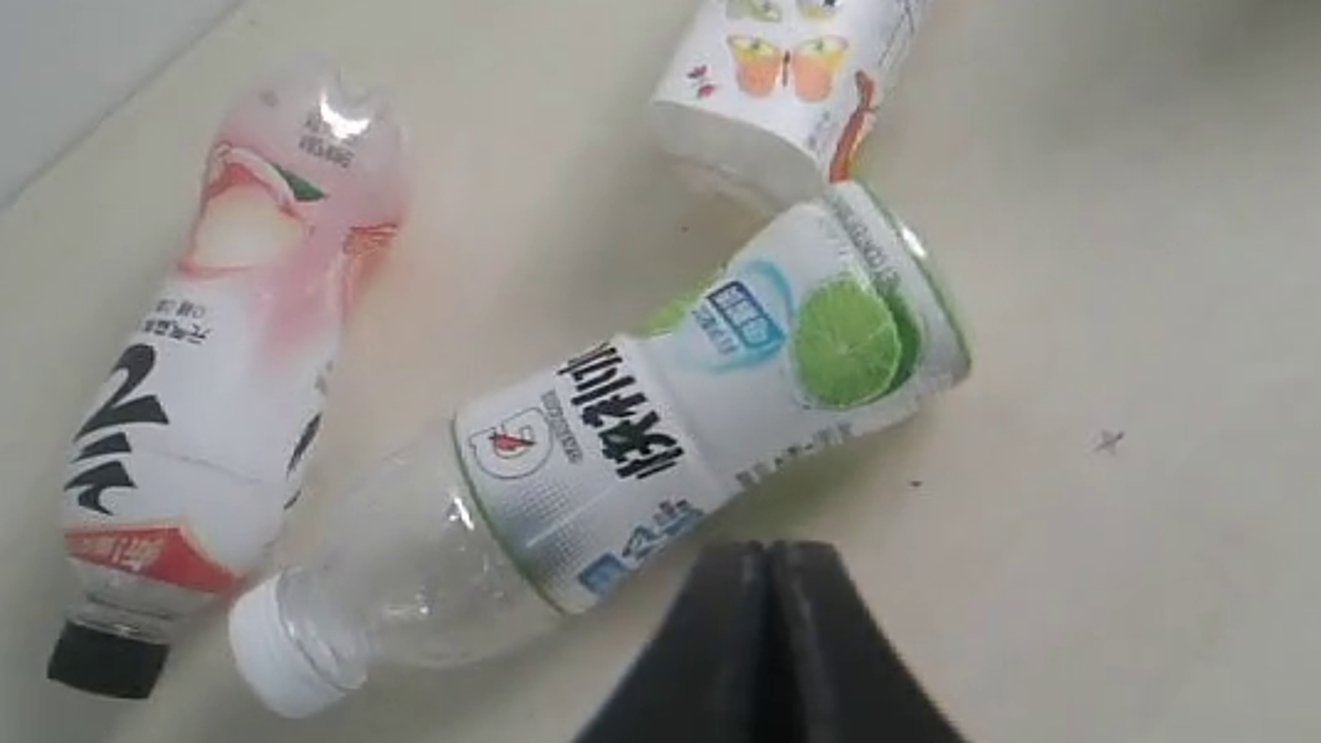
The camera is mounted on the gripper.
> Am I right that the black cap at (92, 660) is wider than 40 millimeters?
No
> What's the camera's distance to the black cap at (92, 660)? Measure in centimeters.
36.1
